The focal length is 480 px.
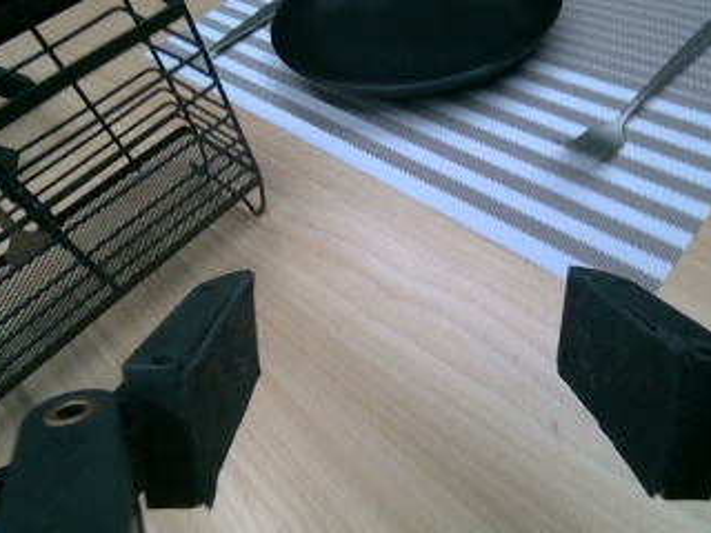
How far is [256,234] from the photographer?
0.939 ft

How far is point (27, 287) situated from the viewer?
0.947 ft

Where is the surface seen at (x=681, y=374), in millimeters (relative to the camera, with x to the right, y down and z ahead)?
(46, 15, 66)

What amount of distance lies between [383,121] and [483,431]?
21.1 centimetres

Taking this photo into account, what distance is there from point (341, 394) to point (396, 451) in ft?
0.119

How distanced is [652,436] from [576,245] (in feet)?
0.610

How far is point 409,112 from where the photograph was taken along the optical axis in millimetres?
325

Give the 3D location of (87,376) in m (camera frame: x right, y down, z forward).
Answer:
(-0.138, 0.057, 0.252)

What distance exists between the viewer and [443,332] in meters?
0.229

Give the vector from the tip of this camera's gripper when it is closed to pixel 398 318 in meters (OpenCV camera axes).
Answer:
(0.009, 0.019, 0.125)

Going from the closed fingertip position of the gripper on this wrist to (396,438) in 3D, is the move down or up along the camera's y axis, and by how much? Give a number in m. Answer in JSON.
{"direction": "down", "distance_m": 0.067}

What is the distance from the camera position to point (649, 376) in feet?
0.238

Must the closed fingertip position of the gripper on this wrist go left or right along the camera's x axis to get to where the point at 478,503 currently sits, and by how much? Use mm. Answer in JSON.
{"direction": "right", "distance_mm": 36}

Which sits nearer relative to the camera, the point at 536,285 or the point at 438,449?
the point at 438,449

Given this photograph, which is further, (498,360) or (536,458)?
(498,360)

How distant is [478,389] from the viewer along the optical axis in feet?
0.690

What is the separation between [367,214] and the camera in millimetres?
279

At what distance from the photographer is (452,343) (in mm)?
225

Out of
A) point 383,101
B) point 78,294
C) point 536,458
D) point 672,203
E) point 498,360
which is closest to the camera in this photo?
point 536,458

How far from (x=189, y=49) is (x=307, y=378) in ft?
1.104

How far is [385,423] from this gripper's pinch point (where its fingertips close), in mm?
116

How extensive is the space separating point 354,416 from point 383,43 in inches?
11.03

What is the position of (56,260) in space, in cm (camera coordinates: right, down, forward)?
(-18.2, -0.3, 29.8)

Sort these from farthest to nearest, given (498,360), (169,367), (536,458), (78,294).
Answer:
1. (78,294)
2. (498,360)
3. (536,458)
4. (169,367)

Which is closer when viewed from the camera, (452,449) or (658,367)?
(658,367)

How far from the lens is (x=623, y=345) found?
79 millimetres

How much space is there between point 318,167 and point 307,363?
0.439ft
